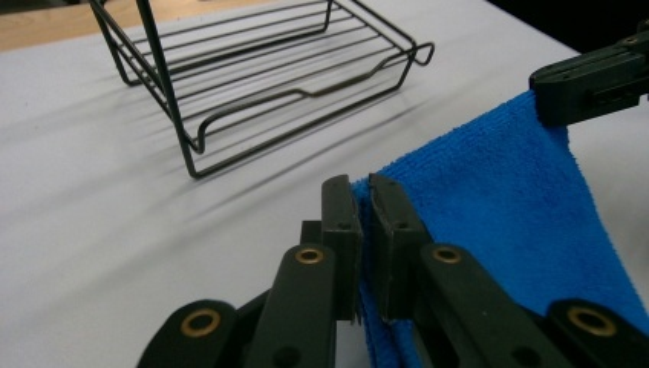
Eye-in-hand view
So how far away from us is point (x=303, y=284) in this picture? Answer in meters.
0.050 m
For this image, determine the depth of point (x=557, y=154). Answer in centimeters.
16.1 cm
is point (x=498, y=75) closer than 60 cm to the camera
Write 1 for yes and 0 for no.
1
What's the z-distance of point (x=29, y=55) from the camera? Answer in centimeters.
24.6 cm
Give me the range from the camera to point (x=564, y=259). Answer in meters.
0.164 m
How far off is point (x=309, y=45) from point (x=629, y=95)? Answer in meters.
0.246 m
